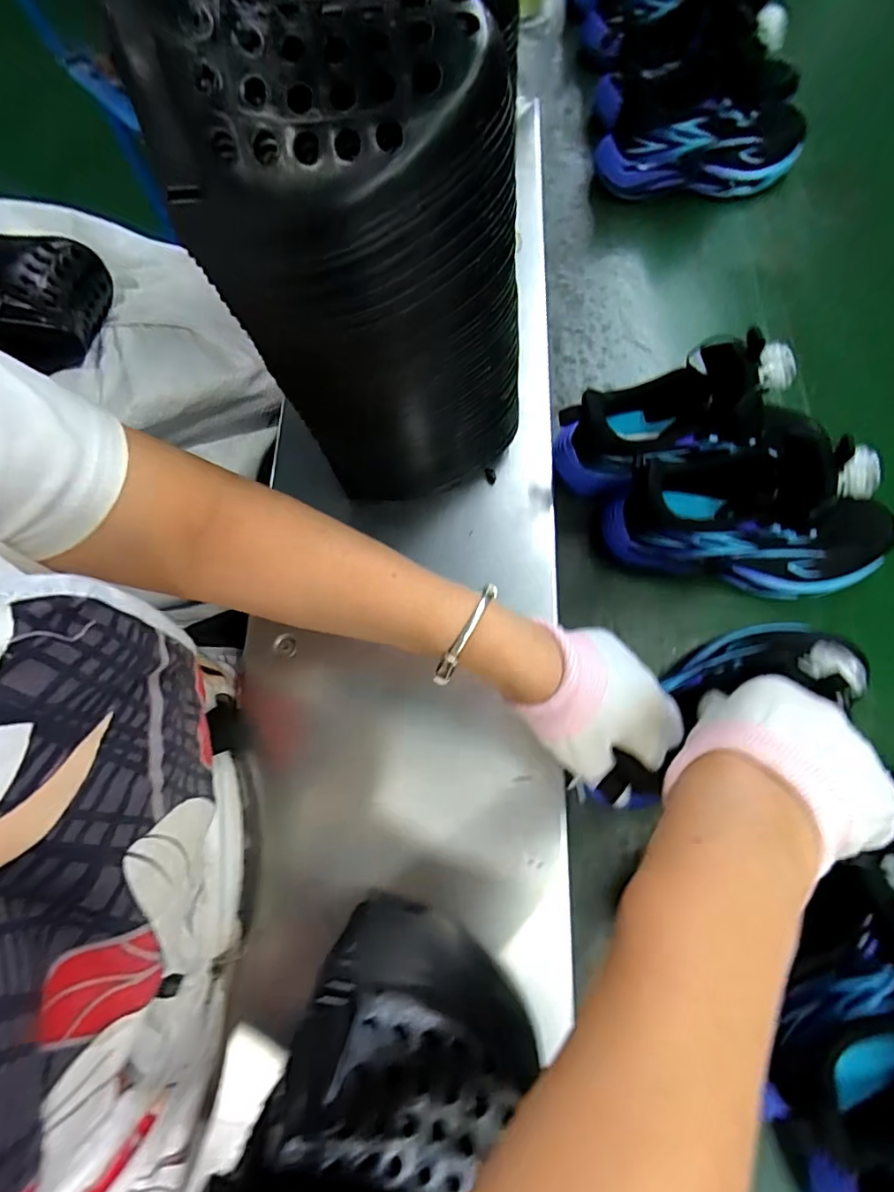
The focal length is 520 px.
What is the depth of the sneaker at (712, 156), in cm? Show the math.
Edge pixels: (594, 149), (802, 149)
Real size parallel to the image plane ≈ 21.7 cm
Size in pixels = 802 − 594 = 208 px
Distance from the camera = focal length × real size / size in pixels = 520 × 21.7 / 208 = 54.2 cm
